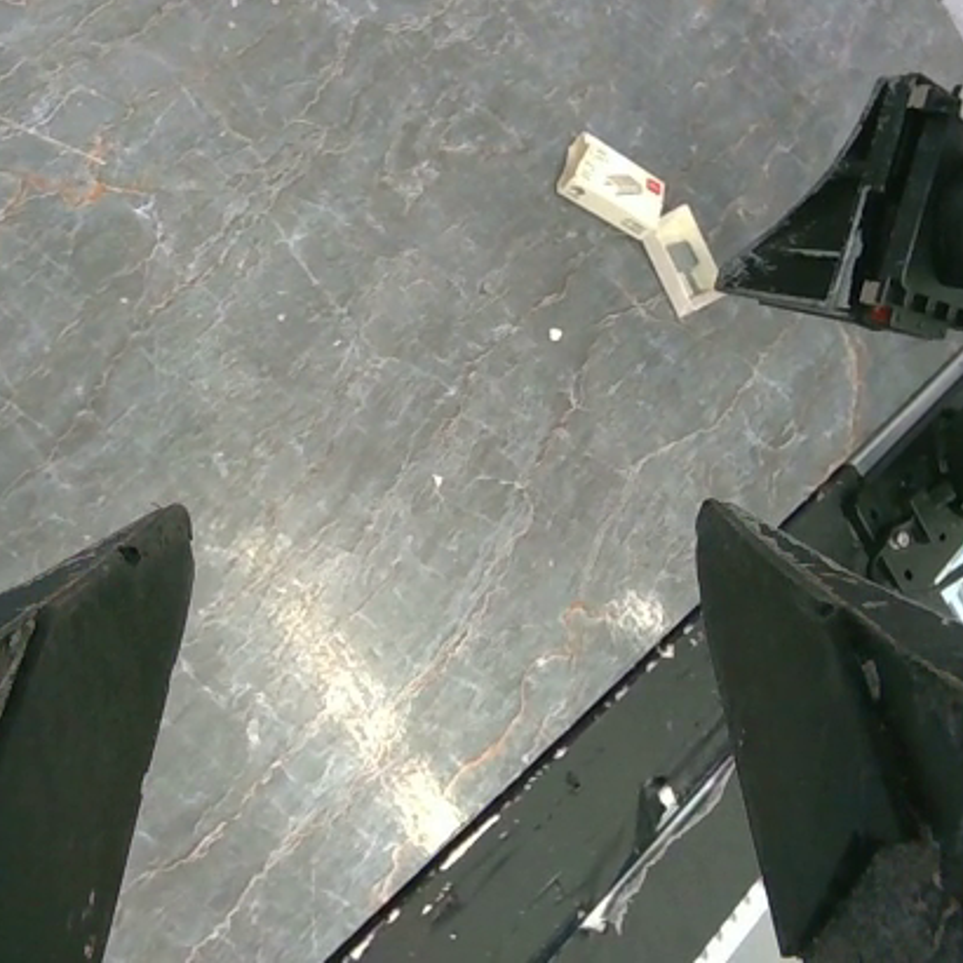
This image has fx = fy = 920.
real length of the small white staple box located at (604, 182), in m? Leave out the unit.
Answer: 0.056
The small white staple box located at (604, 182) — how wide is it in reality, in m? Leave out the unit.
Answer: 0.033
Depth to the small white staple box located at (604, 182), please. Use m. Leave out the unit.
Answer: 0.462
